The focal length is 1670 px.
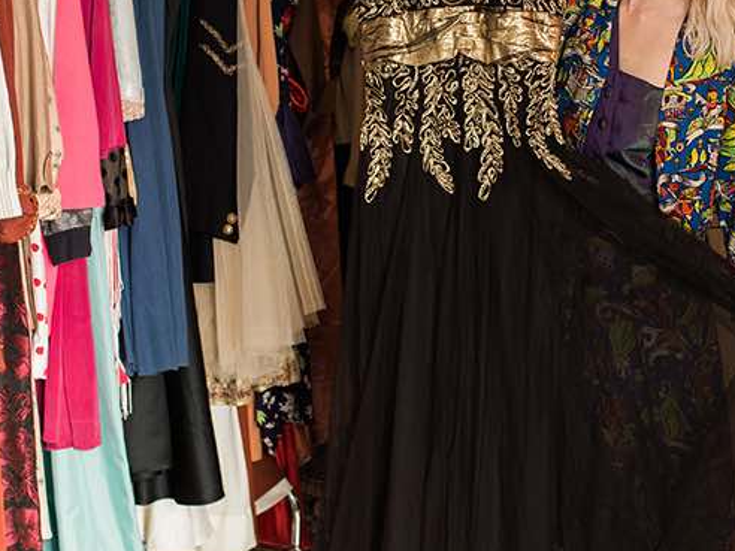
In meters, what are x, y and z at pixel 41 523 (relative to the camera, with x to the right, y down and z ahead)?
(-0.55, 0.42, 2.90)

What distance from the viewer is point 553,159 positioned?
2.81m

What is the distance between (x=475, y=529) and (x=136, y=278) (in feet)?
2.44

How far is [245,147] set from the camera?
3142 millimetres

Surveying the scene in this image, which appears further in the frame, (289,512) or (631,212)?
(289,512)

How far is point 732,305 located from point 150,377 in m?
1.07

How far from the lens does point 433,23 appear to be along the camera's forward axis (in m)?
2.85

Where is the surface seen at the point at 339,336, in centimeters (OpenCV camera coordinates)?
(-5, 11, 316)

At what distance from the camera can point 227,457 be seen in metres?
3.34

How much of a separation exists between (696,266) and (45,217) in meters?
1.07

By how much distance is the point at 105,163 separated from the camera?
2.90 m

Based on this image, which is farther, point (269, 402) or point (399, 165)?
point (269, 402)

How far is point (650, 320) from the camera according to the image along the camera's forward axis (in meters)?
2.76

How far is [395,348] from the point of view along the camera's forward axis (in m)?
2.91

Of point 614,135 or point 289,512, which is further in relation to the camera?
point 289,512

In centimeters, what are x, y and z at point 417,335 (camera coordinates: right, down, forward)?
(9, 10, 286)

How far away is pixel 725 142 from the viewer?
2786 millimetres

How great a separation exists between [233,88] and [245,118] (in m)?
0.10

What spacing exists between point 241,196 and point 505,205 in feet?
1.88

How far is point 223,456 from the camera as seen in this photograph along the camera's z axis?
333cm

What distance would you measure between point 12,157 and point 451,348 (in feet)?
2.57
